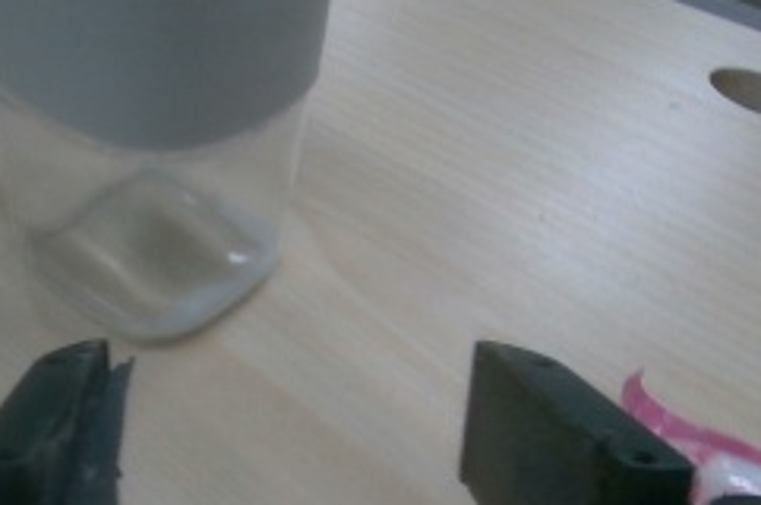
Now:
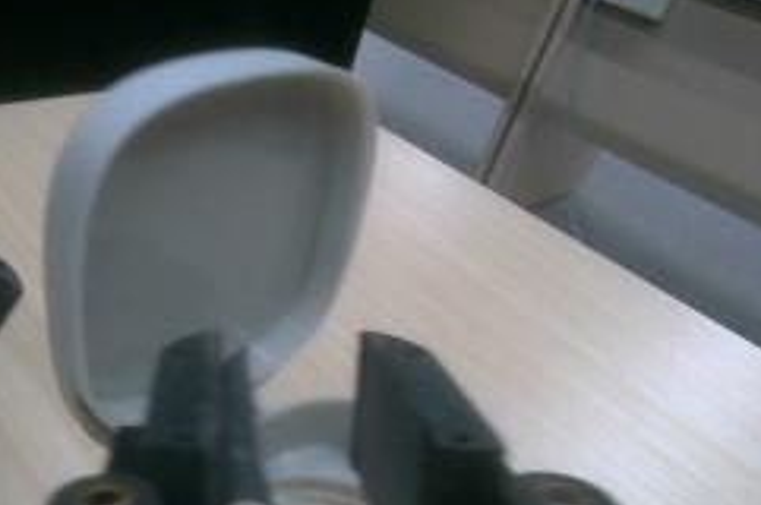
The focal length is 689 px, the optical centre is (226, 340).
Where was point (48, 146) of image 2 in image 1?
out of view
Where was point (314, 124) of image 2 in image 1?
out of view
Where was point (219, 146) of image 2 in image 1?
out of view
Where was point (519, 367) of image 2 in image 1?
[390, 10]
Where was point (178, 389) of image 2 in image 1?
on the gripper
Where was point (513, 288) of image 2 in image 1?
out of view
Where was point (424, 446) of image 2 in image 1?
on the gripper
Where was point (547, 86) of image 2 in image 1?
out of view
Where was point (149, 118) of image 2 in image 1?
out of view
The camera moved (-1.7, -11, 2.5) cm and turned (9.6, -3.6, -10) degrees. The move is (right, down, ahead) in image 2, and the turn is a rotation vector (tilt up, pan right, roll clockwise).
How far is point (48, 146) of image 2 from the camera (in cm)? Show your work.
Match in image 1: out of view, so can't triangulate
Depth ≈ 45.0 cm
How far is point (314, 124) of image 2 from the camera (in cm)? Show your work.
Match in image 1: out of view, so can't triangulate
Depth ≈ 13.3 cm
